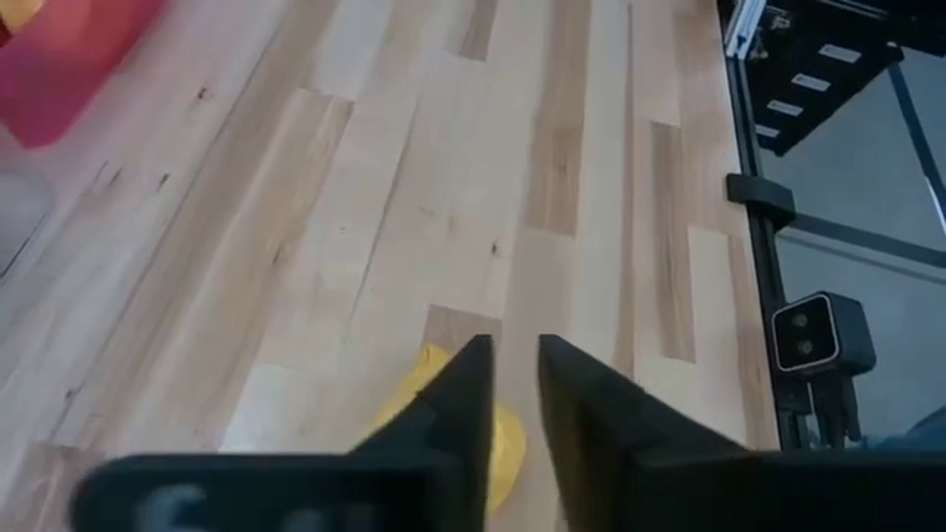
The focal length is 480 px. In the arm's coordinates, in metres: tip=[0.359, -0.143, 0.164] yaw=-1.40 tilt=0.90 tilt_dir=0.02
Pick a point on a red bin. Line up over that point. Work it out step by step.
Red bin: at (64, 52)
Spot straight below the gripper: (436, 468)
Offset right in the picture ~ -0.237 m
Offset up in the picture ~ 0.215 m
Picture right, in the arm's axes = (cos(yaw), sin(yaw)) = (cos(-1.40), sin(-1.40)) = (0.170, -0.985)
Picture up, in the arm's axes = (-sin(yaw), cos(yaw)) = (0.985, 0.170)
Move = offset right * picture right + offset up * picture up = -0.237 * (0.170, -0.985) + 0.215 * (0.985, 0.170) = (0.171, 0.270) m
New position = tip + move = (0.359, -0.143) + (0.171, 0.270) = (0.530, 0.127) m
Length of the move = sqrt(0.171**2 + 0.270**2) = 0.320 m
Already lined up (within 0.02 m)? 0.320 >= 0.02, so no
